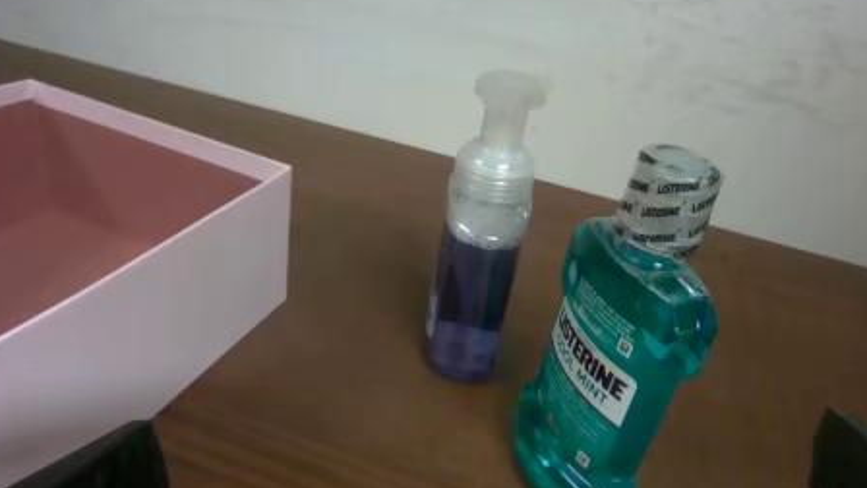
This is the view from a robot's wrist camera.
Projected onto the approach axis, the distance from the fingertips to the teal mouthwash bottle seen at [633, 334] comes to 0.12 meters.
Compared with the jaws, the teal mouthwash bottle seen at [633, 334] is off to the right.
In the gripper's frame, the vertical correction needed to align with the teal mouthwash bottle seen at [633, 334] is 0.06 meters down.
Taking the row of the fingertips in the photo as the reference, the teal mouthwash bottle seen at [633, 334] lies above it.
